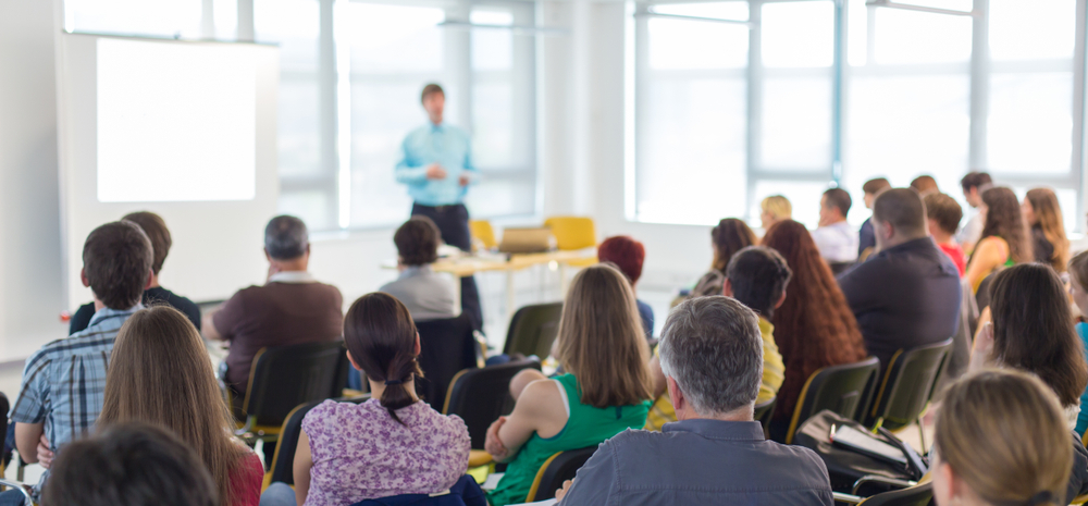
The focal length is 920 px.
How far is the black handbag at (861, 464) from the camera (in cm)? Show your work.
Edges: (793, 435), (920, 477)
True size ≈ 35.8 cm
Apparent size = √((920 - 793)² + (477 - 435)²) = 134 px
Depth = focal length · true size / apparent size = 920 · 35.8 / 134 = 245.8 cm
